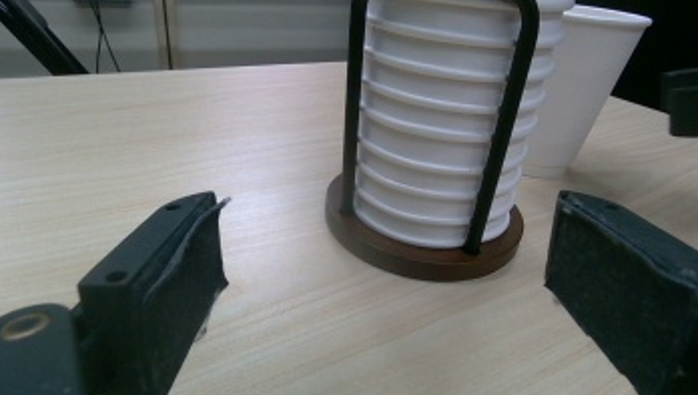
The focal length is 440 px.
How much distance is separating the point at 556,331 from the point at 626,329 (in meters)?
0.119

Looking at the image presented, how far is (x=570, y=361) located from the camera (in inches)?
6.71

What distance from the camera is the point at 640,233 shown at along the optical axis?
0.078 metres

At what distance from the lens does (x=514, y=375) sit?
0.162 m

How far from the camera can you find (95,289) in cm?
6.3

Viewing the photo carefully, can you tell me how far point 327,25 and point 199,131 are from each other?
5.055 feet

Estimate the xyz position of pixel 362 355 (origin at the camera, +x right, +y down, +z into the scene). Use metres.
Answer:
(0.005, 0.059, 0.164)

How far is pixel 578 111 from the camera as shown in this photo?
28.7cm

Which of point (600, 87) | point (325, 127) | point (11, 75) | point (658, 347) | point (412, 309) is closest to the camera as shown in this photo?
point (658, 347)

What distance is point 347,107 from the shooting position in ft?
0.638

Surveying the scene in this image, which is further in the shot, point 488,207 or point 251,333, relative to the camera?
point 488,207

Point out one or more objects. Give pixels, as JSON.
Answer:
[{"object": "black wire holder", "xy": [354, 95]}]

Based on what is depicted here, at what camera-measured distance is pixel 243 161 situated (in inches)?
11.57

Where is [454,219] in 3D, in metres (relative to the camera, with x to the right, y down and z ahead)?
(0.047, 0.010, 0.197)

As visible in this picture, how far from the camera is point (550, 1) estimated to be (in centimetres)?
16.0

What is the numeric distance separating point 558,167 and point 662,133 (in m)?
0.199

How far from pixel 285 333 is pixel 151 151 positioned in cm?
18.6

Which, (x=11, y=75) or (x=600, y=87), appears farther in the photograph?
(x=11, y=75)
